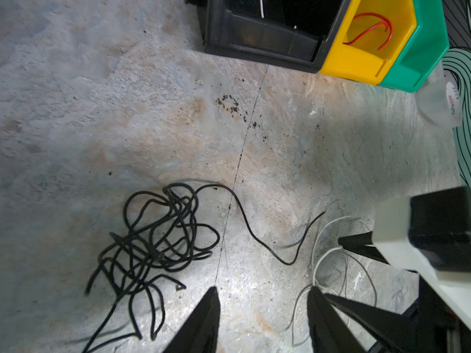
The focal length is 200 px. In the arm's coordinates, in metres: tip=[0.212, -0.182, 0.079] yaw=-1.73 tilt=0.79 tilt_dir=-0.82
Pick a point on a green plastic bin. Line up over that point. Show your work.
Green plastic bin: at (426, 47)
Spot straight below the gripper: (210, 262)
Gap right in the image ≈ 0.312 m
Gap up in the image ≈ 0.271 m
Image right, in the arm's axes = (cos(yaw), sin(yaw)) = (cos(-1.73), sin(-1.73)) = (-0.159, -0.987)
Image up, in the arm's axes = (-sin(yaw), cos(yaw)) = (0.987, -0.159)
Move = gap right × image right + gap up × image up = 0.312 × (-0.159, -0.987) + 0.271 × (0.987, -0.159) = (0.218, -0.351) m
New position = tip + move = (0.212, -0.182) + (0.218, -0.351) = (0.430, -0.533) m
Length of the move = √(0.218² + (-0.351)²) = 0.413 m
Already lined up (within 0.02 m)? 0.413 ≥ 0.02, so no
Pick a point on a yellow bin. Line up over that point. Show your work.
Yellow bin: at (356, 61)
Spot straight below the gripper: (210, 262)
Gap right in the image ≈ 0.146 m
Gap up in the image ≈ 0.193 m
Image right, in the arm's axes = (cos(yaw), sin(yaw)) = (cos(-1.73), sin(-1.73)) = (-0.159, -0.987)
Image up, in the arm's axes = (-sin(yaw), cos(yaw)) = (0.987, -0.159)
Move = gap right × image right + gap up × image up = 0.146 × (-0.159, -0.987) + 0.193 × (0.987, -0.159) = (0.167, -0.175) m
New position = tip + move = (0.212, -0.182) + (0.167, -0.175) = (0.379, -0.357) m
Length of the move = √(0.167² + (-0.175)²) = 0.242 m
Already lined up (within 0.02 m)? 0.242 ≥ 0.02, so no
